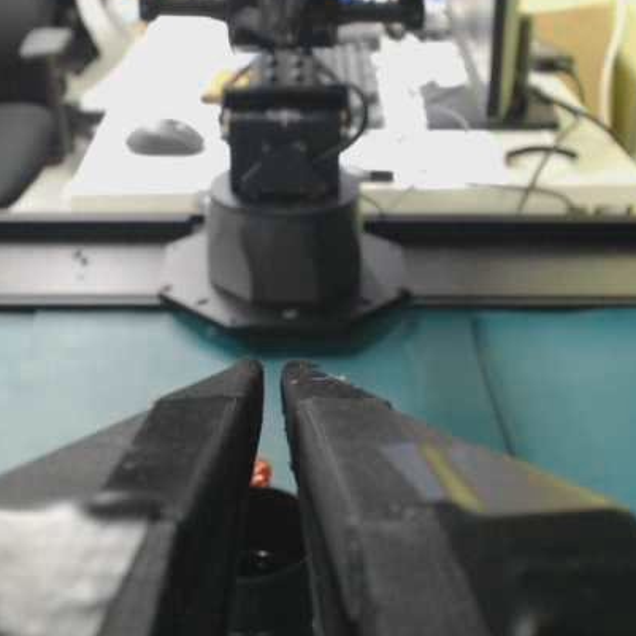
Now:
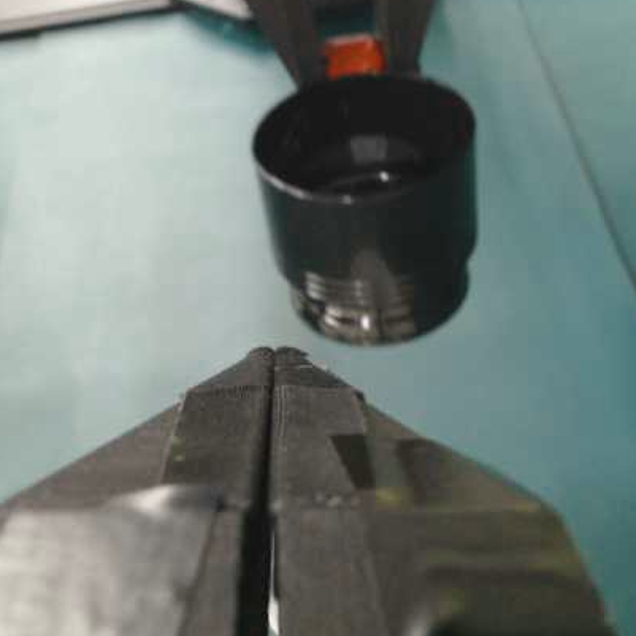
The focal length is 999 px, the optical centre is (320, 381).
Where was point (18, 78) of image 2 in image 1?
[8, 347]
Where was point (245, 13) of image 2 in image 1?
[230, 323]
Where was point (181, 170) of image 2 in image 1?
hidden
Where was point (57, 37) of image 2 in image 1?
[52, 316]
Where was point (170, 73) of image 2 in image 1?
[152, 364]
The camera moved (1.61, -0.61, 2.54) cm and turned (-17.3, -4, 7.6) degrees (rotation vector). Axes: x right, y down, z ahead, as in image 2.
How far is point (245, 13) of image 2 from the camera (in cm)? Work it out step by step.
Match in image 1: (230, 323)
Lens distortion: small
With the camera's turn undone = (230, 323) rotated by (17.3, 4, -7.6) degrees = (269, 16)
Parallax in x = 269 - 245 = 24 px
Pixels from centre = 269 - 320 = -51 px
Depth = (focal length × move right - pixels from centre × move ahead) / parallax = (999 × 1.61 - (-51) × 2.54) / 24 = (1608.39 - (-129.54)) / 24 = 1737.93 / 24 = 72.4 cm
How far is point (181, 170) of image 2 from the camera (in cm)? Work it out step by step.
Match in image 1: hidden, so can't triangulate
Depth by eye ≈ 61.5 cm
